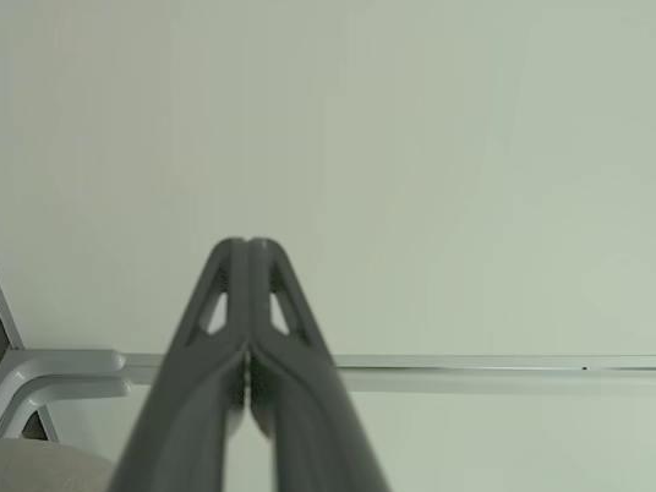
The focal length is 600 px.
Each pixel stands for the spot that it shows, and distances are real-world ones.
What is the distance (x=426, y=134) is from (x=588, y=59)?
0.170 m

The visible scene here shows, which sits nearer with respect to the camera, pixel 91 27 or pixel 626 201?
pixel 91 27

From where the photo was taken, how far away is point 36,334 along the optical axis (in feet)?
2.831

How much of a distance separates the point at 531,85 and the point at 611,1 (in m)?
0.101

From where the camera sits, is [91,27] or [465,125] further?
[465,125]

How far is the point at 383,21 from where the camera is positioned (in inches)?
23.94

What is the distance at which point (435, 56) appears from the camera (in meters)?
0.632

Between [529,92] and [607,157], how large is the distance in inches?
4.96

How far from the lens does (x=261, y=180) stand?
0.717m

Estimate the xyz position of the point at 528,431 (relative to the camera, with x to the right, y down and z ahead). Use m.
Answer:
(0.310, 0.291, 1.008)

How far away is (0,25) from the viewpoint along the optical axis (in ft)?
1.895

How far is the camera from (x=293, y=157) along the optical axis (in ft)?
2.296

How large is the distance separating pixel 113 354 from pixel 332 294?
1.153 feet

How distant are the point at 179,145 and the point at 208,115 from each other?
5.2 centimetres

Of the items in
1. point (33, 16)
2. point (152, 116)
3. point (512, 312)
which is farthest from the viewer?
point (512, 312)

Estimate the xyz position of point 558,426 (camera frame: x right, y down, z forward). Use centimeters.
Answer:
(35.3, 27.9, 100.0)

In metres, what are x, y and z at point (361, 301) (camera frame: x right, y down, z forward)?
(0.045, 0.076, 0.849)

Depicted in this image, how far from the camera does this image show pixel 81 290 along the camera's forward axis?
0.810 metres

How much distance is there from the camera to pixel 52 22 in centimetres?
58.1

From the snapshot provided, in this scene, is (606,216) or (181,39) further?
(606,216)

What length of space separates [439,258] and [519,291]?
4.87 inches

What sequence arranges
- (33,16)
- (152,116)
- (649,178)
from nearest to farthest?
(33,16) < (152,116) < (649,178)

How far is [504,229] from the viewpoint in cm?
77.6
